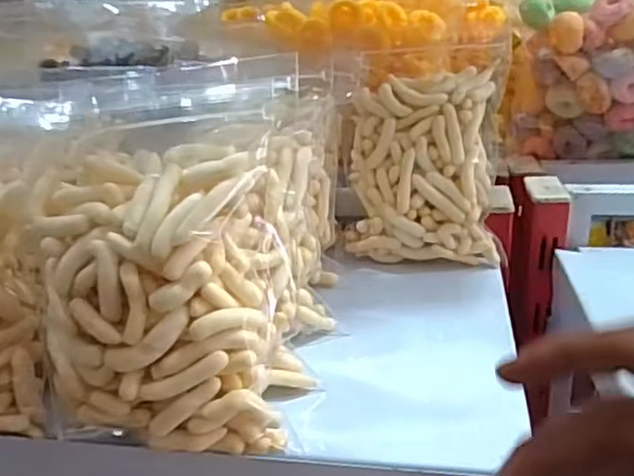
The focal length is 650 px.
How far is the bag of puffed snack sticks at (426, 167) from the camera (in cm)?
51.0
